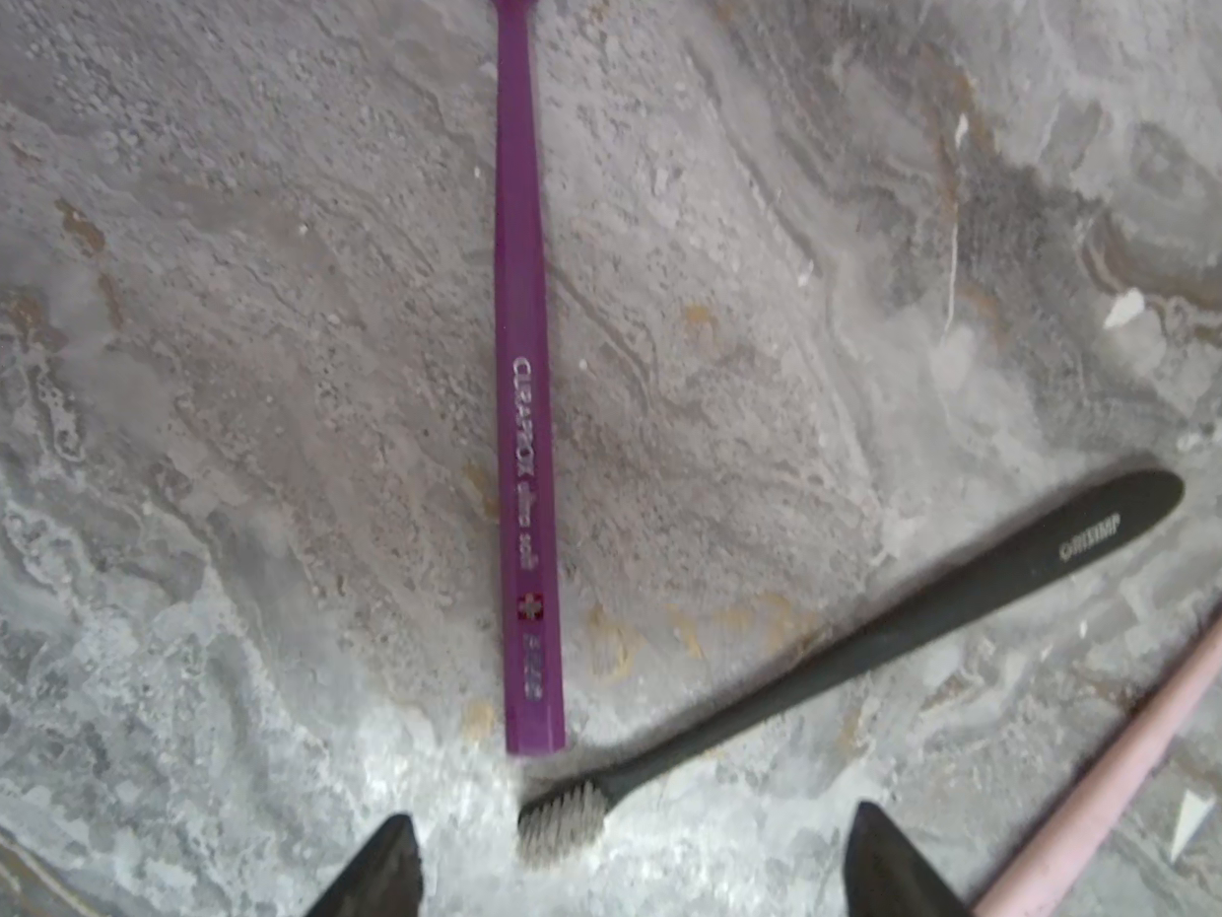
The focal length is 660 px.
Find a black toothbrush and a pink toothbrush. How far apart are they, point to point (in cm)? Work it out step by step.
Black toothbrush: pixel (880, 633), depth ≈ 16.0 cm
Pink toothbrush: pixel (1158, 713), depth ≈ 17.2 cm
Gap across the image ≈ 8.0 cm
Depth gap = 17.2 - 16.0 = 1.2 cm
Distance = √(gap across the image² + depth gap²) = √(8.0² + 1.2²) = 8.1 cm
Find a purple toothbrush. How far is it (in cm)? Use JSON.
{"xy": [521, 315], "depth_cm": 14.4}
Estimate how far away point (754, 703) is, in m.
0.157
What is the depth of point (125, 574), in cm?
14.0
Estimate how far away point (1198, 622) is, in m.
0.179
